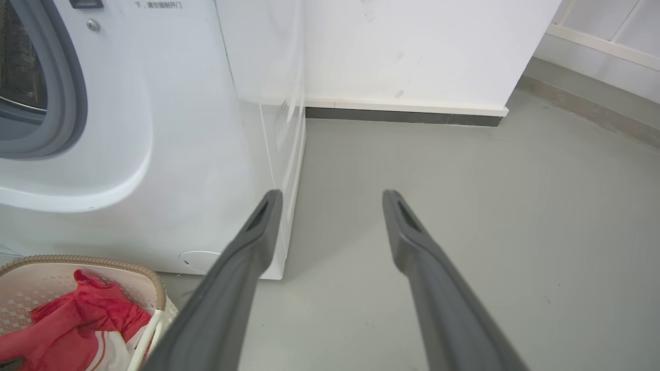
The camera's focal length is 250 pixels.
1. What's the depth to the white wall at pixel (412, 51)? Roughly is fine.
73 centimetres
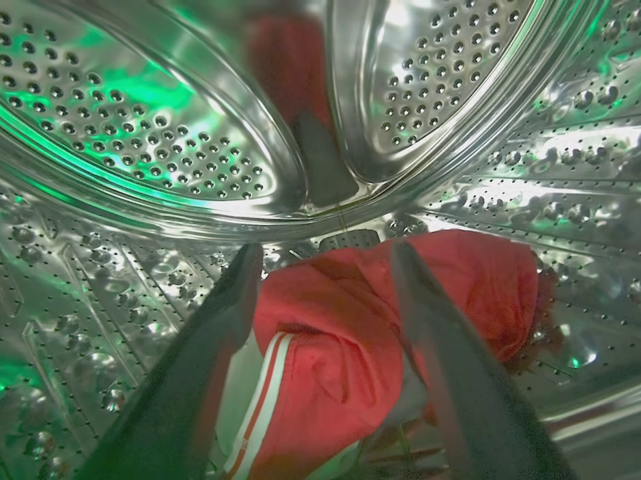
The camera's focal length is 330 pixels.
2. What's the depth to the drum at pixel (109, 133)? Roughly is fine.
28 centimetres
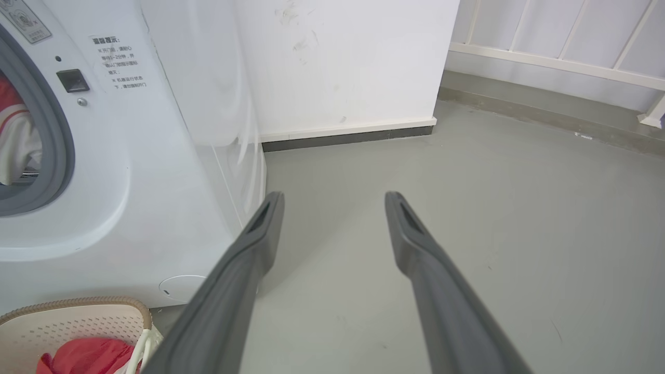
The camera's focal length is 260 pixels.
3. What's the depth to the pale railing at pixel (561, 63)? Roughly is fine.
115 centimetres
